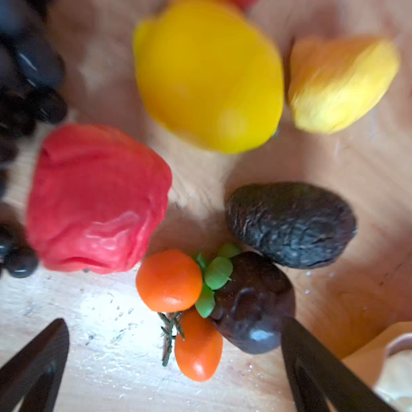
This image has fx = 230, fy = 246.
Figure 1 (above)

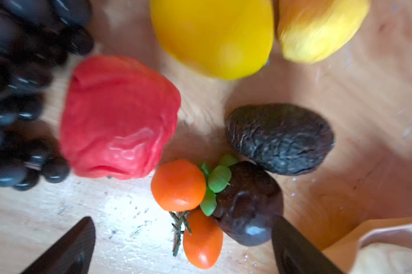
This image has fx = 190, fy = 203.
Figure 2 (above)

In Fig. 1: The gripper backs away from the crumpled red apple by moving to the right.
